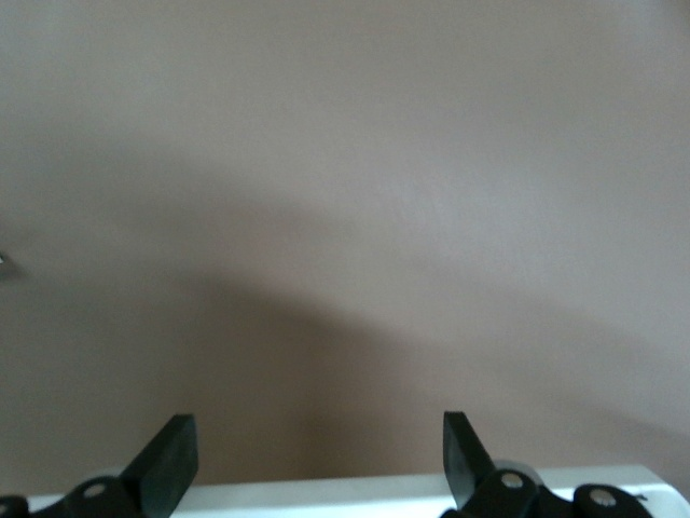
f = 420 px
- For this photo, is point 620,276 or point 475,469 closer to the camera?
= point 475,469
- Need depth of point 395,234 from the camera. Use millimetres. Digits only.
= 337
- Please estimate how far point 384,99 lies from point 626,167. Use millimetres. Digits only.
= 211
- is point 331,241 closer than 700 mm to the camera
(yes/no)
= Yes
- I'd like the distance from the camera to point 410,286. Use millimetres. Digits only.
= 345
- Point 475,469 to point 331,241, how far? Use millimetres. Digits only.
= 237
